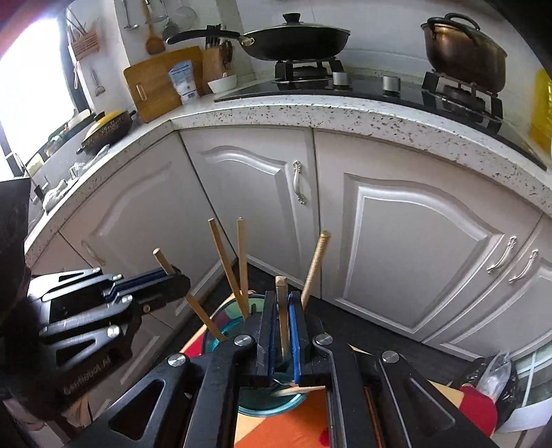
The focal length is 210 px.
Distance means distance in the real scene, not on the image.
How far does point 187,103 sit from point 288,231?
65.6cm

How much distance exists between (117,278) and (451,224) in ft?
1.463

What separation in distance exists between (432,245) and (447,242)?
36 millimetres

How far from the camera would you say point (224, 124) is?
39.2cm

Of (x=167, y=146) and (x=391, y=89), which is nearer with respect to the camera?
(x=391, y=89)

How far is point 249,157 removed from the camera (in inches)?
18.17

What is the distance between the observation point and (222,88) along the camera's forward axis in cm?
60.4

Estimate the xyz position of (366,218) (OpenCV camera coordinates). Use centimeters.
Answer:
(17.7, -5.2, 39.6)

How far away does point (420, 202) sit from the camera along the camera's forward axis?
29.3 cm

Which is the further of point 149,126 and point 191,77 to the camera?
point 191,77

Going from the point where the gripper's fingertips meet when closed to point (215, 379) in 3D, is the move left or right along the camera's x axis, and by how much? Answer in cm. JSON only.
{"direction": "left", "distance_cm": 2.1}

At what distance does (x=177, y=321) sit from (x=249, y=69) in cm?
120.7

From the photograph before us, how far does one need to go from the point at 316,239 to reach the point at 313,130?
0.294m

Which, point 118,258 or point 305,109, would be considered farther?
point 118,258

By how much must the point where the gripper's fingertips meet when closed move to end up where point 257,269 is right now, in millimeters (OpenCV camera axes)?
(-95, 80, 846)

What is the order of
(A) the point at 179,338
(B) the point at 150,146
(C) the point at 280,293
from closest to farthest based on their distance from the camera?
(C) the point at 280,293, (B) the point at 150,146, (A) the point at 179,338

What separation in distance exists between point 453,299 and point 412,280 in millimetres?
129

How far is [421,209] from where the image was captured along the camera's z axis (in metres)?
0.302

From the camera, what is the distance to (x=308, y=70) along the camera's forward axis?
17.49 inches

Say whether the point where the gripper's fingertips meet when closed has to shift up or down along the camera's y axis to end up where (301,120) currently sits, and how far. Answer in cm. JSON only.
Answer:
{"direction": "up", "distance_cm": 23.4}

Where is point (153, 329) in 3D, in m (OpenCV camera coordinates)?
(-0.510, 0.347, 0.713)

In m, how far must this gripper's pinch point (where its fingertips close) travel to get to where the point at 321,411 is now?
0.227

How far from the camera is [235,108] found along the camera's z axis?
1.127ft

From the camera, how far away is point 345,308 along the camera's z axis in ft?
2.417

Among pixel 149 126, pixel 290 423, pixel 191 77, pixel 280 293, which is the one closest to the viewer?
pixel 280 293

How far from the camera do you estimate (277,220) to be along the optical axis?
58.7 centimetres

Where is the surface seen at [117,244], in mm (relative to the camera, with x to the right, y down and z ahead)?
(-478, 1, 501)
